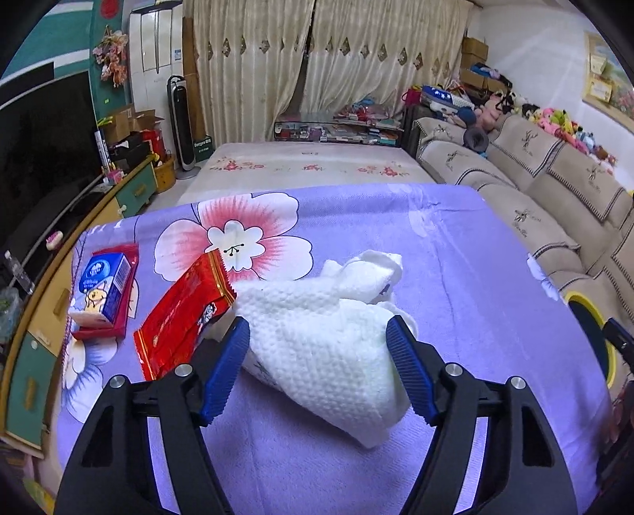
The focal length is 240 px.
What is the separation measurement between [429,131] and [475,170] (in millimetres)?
652

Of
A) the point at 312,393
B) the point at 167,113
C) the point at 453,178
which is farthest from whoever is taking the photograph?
the point at 167,113

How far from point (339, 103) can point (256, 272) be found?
262.2 cm

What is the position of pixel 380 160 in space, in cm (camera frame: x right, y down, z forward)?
(53.6, -81.4, 180.9)

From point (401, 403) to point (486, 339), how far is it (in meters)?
0.14

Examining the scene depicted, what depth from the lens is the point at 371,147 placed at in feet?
6.69

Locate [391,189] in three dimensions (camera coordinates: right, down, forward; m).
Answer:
(0.099, -0.093, 0.296)

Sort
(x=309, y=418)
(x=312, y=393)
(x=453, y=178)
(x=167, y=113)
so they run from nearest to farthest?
1. (x=312, y=393)
2. (x=309, y=418)
3. (x=453, y=178)
4. (x=167, y=113)

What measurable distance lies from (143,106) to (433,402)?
2.44 m

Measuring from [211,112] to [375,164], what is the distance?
176.4 centimetres

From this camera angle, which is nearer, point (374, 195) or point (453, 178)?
point (374, 195)

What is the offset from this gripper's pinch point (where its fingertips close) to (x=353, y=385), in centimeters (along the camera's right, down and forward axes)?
(1.8, 2.2, -3.0)

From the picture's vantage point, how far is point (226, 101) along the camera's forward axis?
198.4cm

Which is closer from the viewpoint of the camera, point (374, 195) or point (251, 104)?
point (374, 195)

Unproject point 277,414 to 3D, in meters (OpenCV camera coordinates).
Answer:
(-0.024, 0.099, 0.134)

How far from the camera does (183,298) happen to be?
0.14 m

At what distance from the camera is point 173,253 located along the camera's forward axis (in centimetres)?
22.1

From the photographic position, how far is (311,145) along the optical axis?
2003mm

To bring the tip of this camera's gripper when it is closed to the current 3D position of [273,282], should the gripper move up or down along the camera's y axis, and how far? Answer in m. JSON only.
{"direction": "up", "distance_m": 0.023}

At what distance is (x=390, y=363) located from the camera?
0.10m

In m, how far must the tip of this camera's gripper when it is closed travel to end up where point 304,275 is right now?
0.09

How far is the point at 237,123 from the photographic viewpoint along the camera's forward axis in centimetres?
216.4

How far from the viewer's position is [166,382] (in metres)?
0.06

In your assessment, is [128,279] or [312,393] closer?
[312,393]

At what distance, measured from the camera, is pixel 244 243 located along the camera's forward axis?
0.783 feet

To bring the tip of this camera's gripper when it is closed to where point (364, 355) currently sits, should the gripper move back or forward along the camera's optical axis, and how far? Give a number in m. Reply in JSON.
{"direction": "back", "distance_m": 0.026}

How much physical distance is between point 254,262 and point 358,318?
0.432ft
